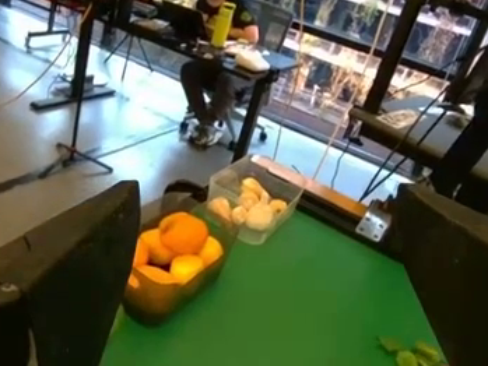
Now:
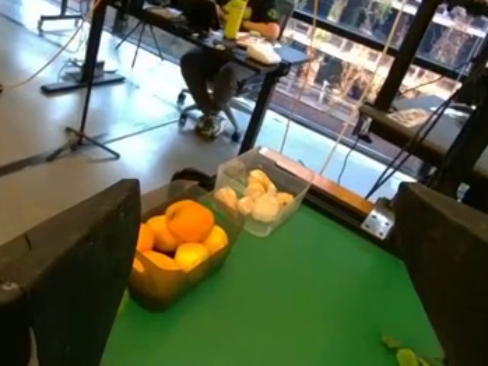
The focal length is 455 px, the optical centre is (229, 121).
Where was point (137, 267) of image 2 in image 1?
[132, 282]
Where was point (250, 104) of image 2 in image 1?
[242, 111]
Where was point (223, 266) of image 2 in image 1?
[218, 276]
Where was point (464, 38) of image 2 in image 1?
[451, 37]
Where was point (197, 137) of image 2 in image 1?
[191, 147]
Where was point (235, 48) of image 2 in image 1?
[223, 56]
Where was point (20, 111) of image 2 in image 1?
[10, 129]
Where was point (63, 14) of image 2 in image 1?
[50, 30]
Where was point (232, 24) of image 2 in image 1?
[220, 33]
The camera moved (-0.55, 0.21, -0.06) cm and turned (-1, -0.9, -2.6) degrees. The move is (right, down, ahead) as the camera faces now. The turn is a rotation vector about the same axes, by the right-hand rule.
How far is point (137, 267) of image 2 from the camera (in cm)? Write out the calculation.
In image 1: (132, 282)
Lens distortion: small
Corrected for the turn = (132, 282) rotated by (1, 0.9, 2.6) degrees = (133, 268)
Disparity in x = 133 − 137 = -4 px, too small to triangulate
Estimated depth ≈ 57.0 cm
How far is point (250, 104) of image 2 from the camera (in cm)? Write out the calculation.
In image 1: (242, 111)
Lens distortion: small
Corrected for the turn = (242, 111) rotated by (1, 0.9, 2.6) degrees = (250, 104)
Disparity in x = 250 − 250 = 0 px, too small to triangulate
Estimated depth ≈ 332.5 cm
